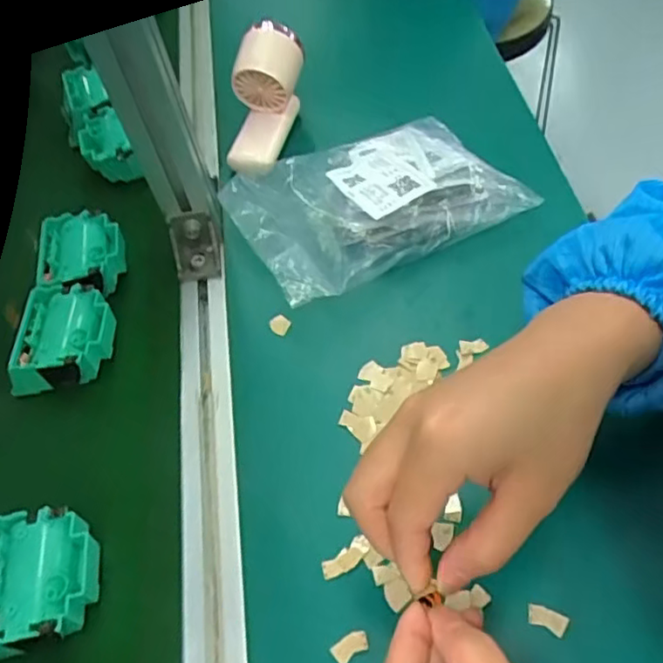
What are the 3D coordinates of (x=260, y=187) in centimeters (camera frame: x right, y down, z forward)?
(-5.8, -11.7, 51.9)

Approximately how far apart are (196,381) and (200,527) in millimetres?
108

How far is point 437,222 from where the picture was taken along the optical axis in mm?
503

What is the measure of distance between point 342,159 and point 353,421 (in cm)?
23.1

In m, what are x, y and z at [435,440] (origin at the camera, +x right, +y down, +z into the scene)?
(0.042, 0.045, 0.258)

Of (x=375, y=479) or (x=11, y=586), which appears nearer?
(x=375, y=479)

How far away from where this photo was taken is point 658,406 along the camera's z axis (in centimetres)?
31.9

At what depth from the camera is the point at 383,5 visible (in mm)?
744

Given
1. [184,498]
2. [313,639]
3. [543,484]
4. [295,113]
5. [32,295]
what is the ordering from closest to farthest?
[543,484] → [313,639] → [184,498] → [32,295] → [295,113]

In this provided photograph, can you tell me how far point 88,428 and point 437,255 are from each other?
0.974 feet

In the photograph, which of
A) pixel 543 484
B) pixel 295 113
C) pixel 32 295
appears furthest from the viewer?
pixel 295 113

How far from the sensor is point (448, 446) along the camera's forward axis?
25.7cm

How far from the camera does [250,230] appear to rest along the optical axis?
50.8cm

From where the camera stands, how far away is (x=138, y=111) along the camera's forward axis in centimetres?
43.5

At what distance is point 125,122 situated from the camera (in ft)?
1.451

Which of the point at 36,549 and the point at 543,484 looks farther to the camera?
the point at 36,549

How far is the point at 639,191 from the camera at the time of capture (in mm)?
333

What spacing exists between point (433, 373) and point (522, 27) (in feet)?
2.777

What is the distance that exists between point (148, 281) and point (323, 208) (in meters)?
0.158

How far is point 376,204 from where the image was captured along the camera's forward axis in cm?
48.9

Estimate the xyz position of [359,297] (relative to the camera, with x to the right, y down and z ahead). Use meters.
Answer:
(0.022, -0.026, 0.487)

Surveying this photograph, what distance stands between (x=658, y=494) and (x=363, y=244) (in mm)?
265

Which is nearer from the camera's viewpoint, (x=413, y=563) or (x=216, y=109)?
(x=413, y=563)
